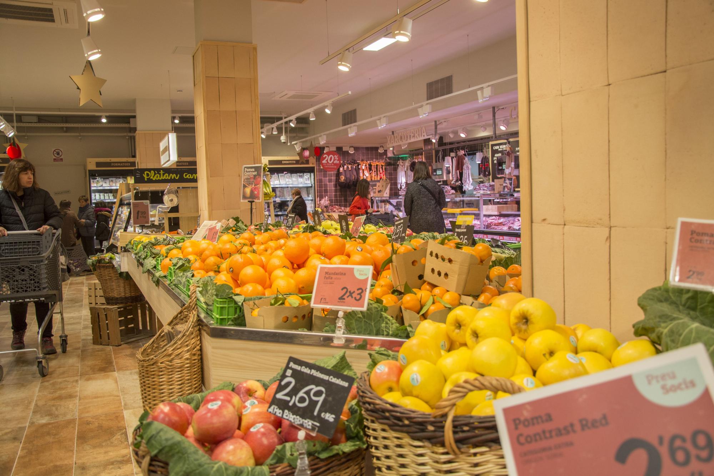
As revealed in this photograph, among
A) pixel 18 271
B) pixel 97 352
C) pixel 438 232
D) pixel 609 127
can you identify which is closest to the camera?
pixel 609 127

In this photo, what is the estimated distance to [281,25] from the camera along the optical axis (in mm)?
7820

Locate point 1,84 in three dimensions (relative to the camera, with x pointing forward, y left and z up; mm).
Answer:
(10680, 7187, 3115)

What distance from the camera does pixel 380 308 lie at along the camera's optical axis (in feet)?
6.10

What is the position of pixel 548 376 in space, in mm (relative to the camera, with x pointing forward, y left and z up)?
(1092, -396, -287)

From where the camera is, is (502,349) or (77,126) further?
(77,126)

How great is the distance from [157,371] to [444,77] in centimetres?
915

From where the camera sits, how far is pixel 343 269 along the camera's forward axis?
1777mm

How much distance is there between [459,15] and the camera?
7.53 metres

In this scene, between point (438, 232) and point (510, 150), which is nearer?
point (438, 232)

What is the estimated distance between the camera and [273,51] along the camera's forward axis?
30.1ft

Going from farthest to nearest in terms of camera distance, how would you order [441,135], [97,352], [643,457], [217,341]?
[441,135] > [97,352] > [217,341] > [643,457]

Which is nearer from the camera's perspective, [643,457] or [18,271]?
[643,457]

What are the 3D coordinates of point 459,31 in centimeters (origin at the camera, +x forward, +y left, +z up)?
(829, -161, 324)

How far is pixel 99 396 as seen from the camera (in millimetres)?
3971

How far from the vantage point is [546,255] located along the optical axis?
5.87 feet

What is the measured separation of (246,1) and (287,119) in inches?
237

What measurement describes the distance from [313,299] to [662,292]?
1041mm

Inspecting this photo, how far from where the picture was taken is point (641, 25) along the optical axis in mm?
1437

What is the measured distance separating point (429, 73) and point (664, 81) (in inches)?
380

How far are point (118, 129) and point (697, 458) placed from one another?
16800 millimetres

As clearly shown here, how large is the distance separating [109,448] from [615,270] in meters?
2.93

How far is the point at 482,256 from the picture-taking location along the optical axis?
234cm
